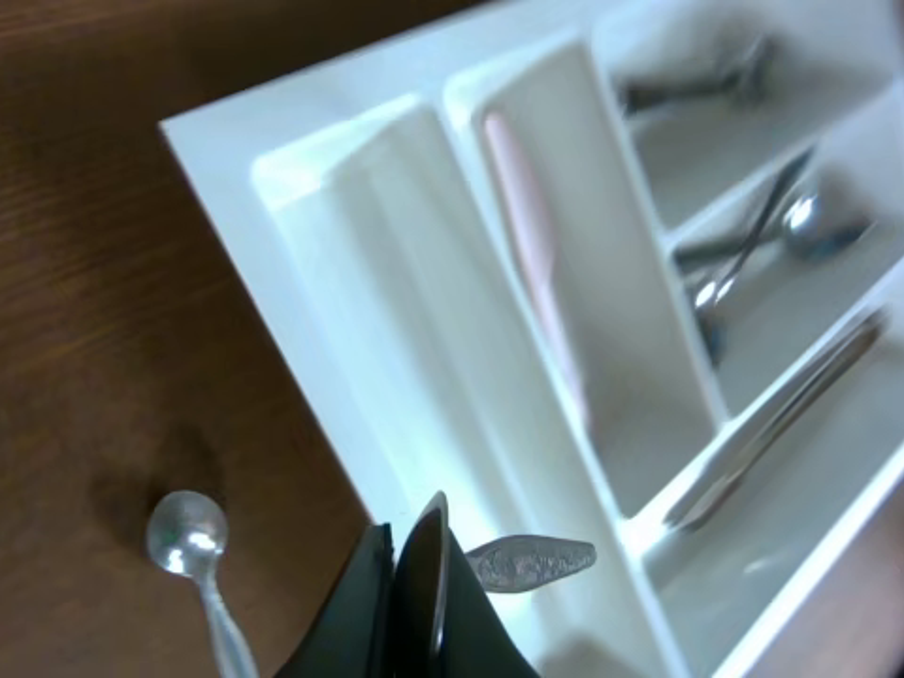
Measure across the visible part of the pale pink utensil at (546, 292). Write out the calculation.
True size ≈ 14.7 cm
Opposite edges: (503, 118), (576, 410)
Size in the image = √((576 - 503)² + (410 - 118)²) = 301 px
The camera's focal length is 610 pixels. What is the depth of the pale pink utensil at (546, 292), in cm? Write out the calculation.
Distance = focal length · true size / size in the image = 610 · 14.7 / 301 = 29.8 cm
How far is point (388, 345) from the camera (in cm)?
26.4
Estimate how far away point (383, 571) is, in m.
0.076
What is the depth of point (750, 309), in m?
0.368
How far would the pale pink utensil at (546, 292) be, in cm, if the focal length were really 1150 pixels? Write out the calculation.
Distance = focal length · true size / size in the image = 1150 · 14.7 / 301 = 56.2 cm
